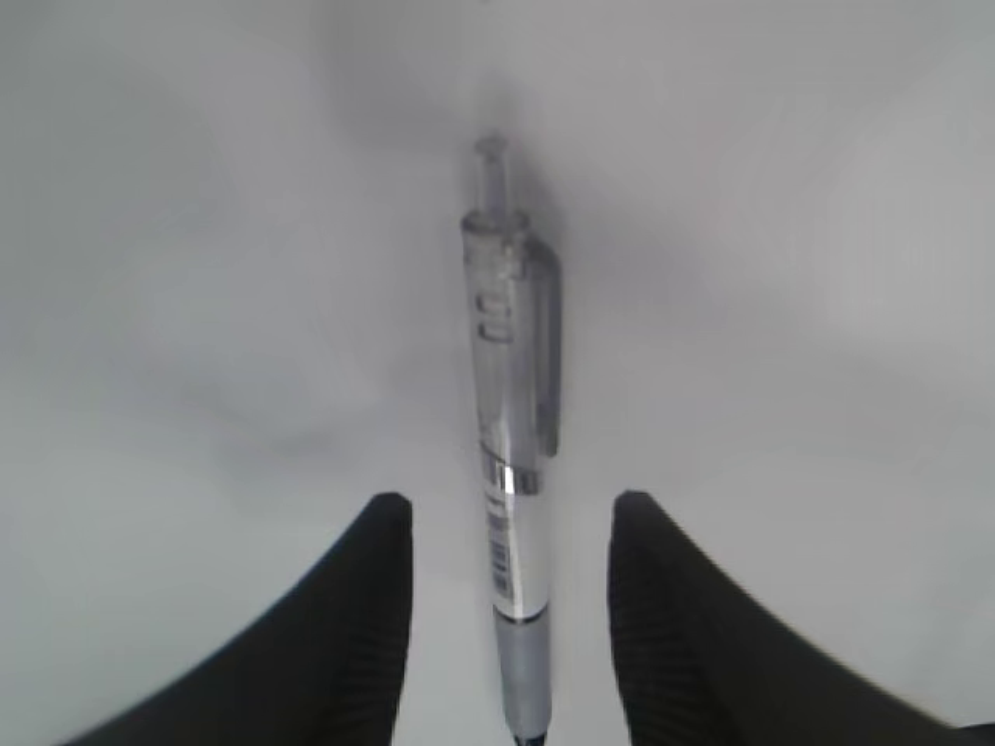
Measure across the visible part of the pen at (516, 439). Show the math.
Real size ≈ 1.4 cm
Edge pixels: (480, 442), (559, 436)
Size in the image = √((559 − 480)² + (442 − 436)²) = 79 px
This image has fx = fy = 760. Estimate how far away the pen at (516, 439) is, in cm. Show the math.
Depth = focal length × real size / size in the image = 760 × 1.4 / 79 = 13.5 cm
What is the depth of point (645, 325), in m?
0.134
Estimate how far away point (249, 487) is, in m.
0.144
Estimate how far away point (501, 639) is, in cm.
16.3
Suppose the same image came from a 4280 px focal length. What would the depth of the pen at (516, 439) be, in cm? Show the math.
Depth = focal length × real size / size in the image = 4280 × 1.4 / 79 = 75.8 cm
